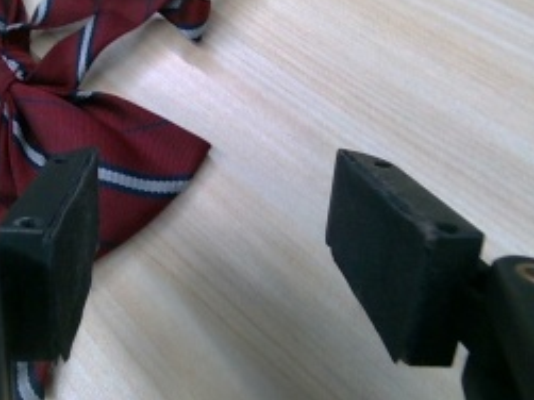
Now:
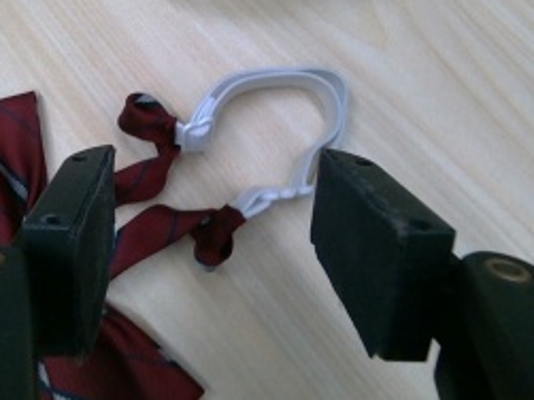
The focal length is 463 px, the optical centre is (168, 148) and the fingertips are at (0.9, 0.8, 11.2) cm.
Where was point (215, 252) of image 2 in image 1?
[194, 16]
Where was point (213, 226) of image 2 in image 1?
[185, 4]
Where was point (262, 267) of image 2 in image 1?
[249, 33]
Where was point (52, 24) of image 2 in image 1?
out of view
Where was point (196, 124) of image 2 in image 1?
out of view
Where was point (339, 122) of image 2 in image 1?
out of view
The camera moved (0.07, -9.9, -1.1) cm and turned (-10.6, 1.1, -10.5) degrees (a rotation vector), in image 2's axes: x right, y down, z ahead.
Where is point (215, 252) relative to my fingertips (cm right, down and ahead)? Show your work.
Match in image 1: (194, 16)
Lens distortion: small
With the camera's turn undone = (194, 16) rotated by (10.6, -1.1, 10.5) degrees = (220, -75)
Parallax in y = -75 − 252 = -327 px
Pixels from centre = -75 − 148 = -223 px
Depth = (focal length × move down − pixels from centre × move ahead) / parallax = (463 × (-9.9) − (-223) × (-1.1)) / (-327) = (-4583.7 − 245.3) / (-327) = -4829 / (-327) = 14.8 cm
Right of the camera = (x − centre x) × depth / focal length = (215 − 168) × 14.8 / 463 = 1.5 cm
Down from the camera = (y − centre y) × depth / focal length = (252 − 148) × 14.8 / 463 = 3.3 cm
From the fingertips = (right, down, depth) − fingertips = (1.5, 3.3, 14.8) − (0.9, 0.8, 11.2) = (0.6, 2.5, 3.6) cm
Between the fingers? no
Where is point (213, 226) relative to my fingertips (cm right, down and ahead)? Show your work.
Match in image 1: (185, 4)
Lens distortion: small
With the camera's turn undone = (185, 4) rotated by (10.6, -1.1, 10.5) degrees = (213, -91)
Parallax in y = -91 − 226 = -317 px
Pixels from centre = -91 − 148 = -239 px
Depth = (focal length × move down − pixels from centre × move ahead) / parallax = (463 × (-9.9) − (-239) × (-1.1)) / (-317) = (-4583.7 − 262.9) / (-317) = -4846.6 / (-317) = 15.3 cm
Right of the camera = (x − centre x) × depth / focal length = (213 − 168) × 15.3 / 463 = 1.5 cm
Down from the camera = (y − centre y) × depth / focal length = (226 − 148) × 15.3 / 463 = 2.6 cm
From the fingertips = (right, down, depth) − fingertips = (1.5, 2.6, 15.3) − (0.9, 0.8, 11.2) = (0.6, 1.8, 4.1) cm
Between the fingers? no
